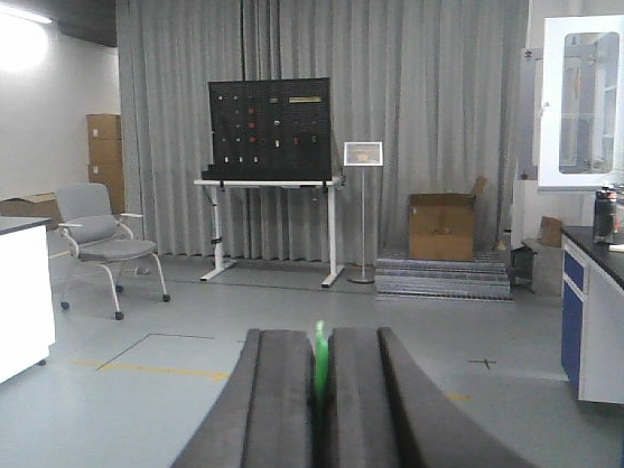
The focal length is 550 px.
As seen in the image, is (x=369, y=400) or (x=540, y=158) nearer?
(x=369, y=400)

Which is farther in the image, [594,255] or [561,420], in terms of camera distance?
[561,420]

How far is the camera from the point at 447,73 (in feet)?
14.752

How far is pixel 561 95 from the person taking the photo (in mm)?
2514

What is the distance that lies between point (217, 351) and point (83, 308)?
1353mm

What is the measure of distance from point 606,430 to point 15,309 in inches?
104.61

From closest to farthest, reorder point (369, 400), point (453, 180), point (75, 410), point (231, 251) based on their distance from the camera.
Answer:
1. point (369, 400)
2. point (75, 410)
3. point (453, 180)
4. point (231, 251)

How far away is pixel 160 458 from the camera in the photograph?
206.1 cm

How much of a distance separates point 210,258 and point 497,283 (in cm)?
265.5

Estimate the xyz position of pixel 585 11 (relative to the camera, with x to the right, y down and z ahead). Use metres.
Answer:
(1.992, -1.625, 4.010)

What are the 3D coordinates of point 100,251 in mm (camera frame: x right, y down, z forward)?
(-1396, 115, 3686)

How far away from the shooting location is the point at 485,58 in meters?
4.399

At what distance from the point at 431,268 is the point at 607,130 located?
73.82 inches

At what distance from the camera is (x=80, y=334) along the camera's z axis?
3385 millimetres

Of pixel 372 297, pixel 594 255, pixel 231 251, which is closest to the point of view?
pixel 594 255

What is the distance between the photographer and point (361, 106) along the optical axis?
4.674m

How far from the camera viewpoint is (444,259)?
420.8 centimetres

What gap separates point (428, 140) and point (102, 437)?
343.4 centimetres

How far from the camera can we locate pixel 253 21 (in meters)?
4.805

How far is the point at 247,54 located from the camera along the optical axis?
15.976 ft

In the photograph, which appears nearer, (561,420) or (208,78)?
(561,420)

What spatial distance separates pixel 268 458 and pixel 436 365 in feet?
9.484

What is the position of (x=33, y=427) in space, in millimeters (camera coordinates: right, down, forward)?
(-1141, 792, 2313)
